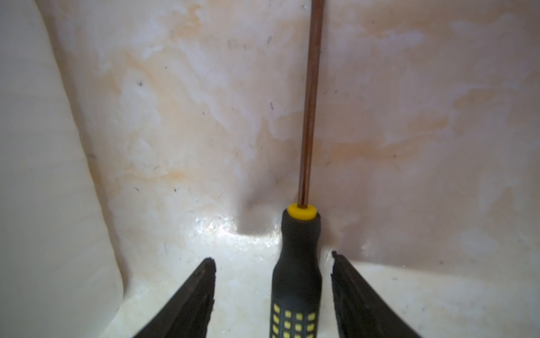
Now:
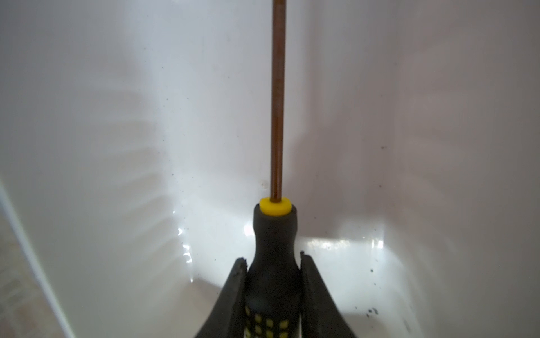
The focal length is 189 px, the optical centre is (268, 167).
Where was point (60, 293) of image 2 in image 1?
out of view
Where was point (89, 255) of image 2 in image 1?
out of view
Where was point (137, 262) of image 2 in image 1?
out of view
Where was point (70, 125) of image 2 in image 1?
out of view
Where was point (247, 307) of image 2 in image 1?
on the gripper
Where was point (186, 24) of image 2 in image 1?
out of view
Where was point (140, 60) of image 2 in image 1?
out of view
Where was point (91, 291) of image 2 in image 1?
out of view
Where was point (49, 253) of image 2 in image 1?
out of view
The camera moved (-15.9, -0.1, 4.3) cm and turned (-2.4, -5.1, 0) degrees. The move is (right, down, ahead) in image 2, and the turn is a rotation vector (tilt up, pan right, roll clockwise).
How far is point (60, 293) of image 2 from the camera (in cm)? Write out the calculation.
Same point in image 1: out of view, so can't triangulate
Depth by eye ≈ 8.4 cm
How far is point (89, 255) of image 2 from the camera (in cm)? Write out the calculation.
Same point in image 1: out of view, so can't triangulate
Depth by eye ≈ 9.2 cm
